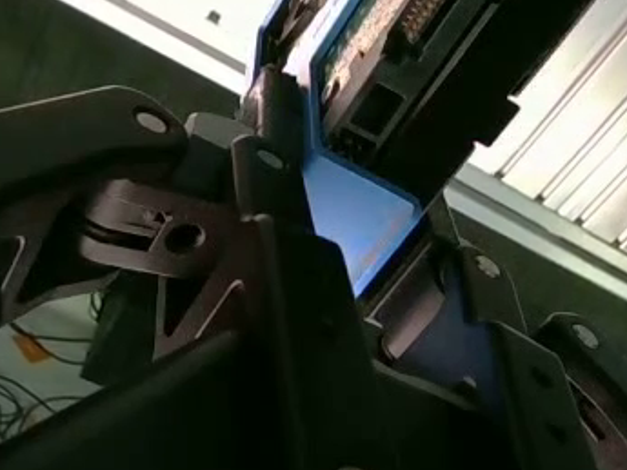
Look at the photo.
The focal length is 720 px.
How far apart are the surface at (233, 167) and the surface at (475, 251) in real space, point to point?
2.0 in
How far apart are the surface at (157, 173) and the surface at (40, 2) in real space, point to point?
50.6 in
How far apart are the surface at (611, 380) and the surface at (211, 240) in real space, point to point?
2.7 in
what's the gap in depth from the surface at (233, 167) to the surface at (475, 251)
0.9 in
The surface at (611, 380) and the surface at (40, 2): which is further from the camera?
The surface at (40, 2)
